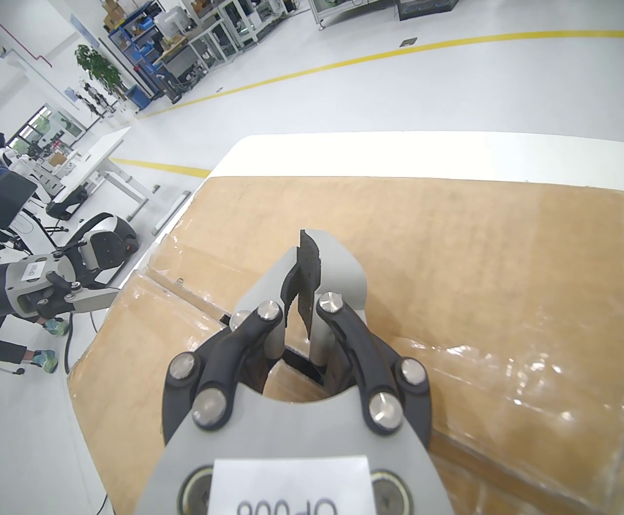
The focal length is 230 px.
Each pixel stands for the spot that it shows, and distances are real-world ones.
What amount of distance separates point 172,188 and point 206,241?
7.983ft

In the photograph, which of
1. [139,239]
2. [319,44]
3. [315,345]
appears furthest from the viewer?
[319,44]

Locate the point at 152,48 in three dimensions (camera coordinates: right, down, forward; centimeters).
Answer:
(-269.0, -354.1, 387.7)

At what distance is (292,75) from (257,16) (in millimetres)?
2570

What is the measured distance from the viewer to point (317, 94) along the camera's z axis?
6.663 feet

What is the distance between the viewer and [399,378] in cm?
6.6

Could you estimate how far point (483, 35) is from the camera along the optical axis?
4.926 feet

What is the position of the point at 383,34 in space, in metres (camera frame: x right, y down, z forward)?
(0.775, -2.056, 2.127)

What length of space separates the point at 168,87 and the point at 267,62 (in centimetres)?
216.5

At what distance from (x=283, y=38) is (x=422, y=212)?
4.60 meters

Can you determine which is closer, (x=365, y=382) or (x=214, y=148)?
(x=365, y=382)

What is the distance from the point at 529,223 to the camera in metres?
0.09

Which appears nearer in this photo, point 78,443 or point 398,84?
point 78,443

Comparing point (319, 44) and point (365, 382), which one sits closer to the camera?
point (365, 382)

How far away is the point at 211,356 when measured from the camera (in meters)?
0.07

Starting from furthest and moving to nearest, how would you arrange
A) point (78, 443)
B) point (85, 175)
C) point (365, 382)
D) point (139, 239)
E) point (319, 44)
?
point (319, 44), point (139, 239), point (85, 175), point (78, 443), point (365, 382)

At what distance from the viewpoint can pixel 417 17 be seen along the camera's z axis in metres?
2.03

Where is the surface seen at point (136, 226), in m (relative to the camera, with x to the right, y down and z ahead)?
(-1.569, -0.196, 2.152)

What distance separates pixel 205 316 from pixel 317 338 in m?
0.10

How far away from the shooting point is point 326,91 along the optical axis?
1982 mm

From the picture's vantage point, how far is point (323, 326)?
8.3 cm

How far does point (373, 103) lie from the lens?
1.61 metres

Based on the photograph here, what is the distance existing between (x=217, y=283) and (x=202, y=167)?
239.4 centimetres
